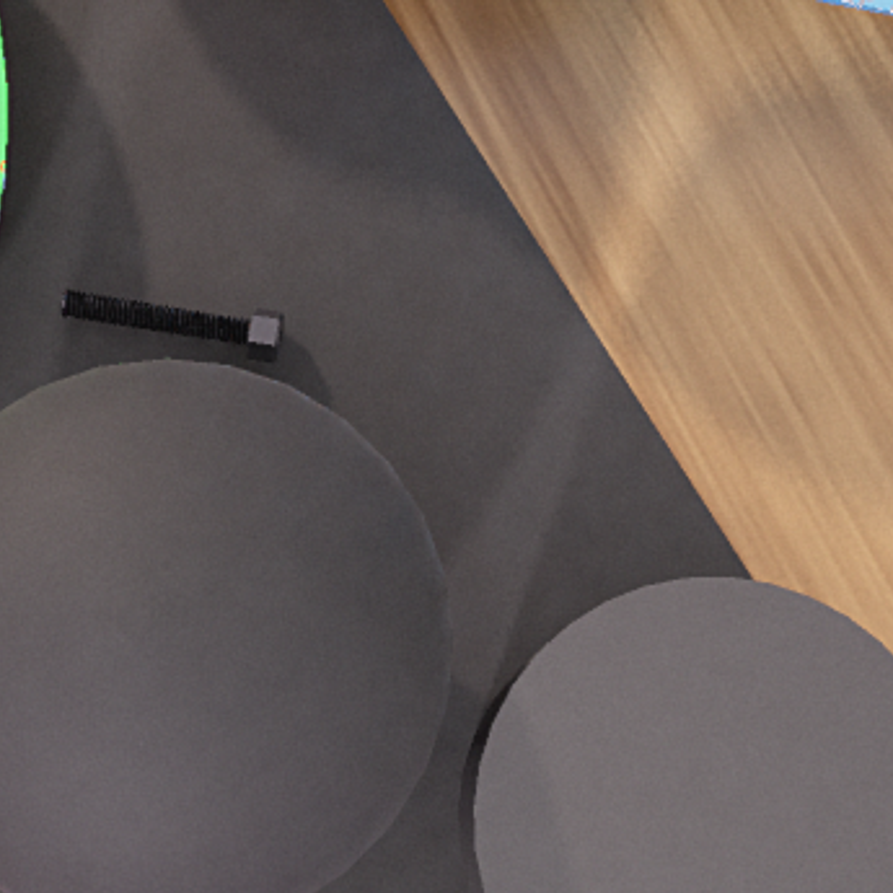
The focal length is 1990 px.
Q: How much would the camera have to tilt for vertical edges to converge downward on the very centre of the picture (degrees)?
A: 10 deg
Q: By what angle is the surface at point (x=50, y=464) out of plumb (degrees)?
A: 53 deg
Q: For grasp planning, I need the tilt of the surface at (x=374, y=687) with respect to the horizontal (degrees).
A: 50 deg
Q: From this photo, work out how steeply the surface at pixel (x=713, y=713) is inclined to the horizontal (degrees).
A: 0 deg
